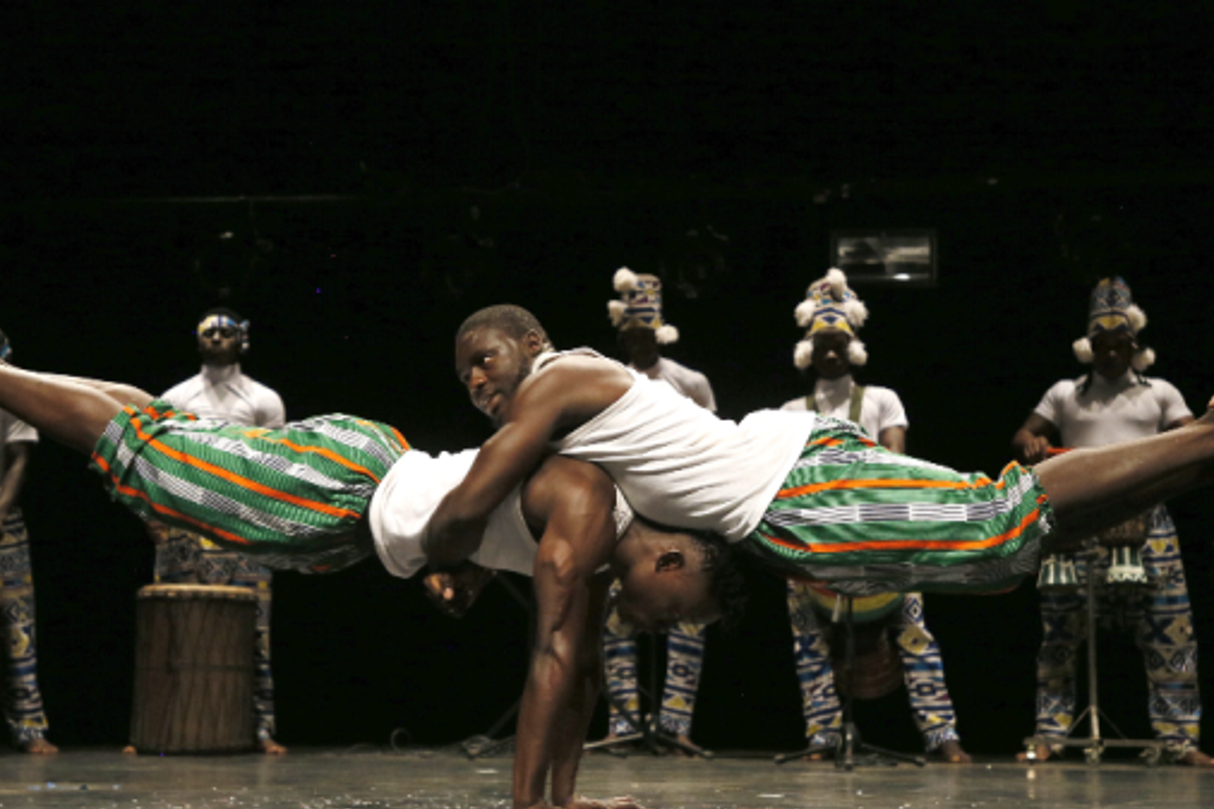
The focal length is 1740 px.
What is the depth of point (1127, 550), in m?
6.11
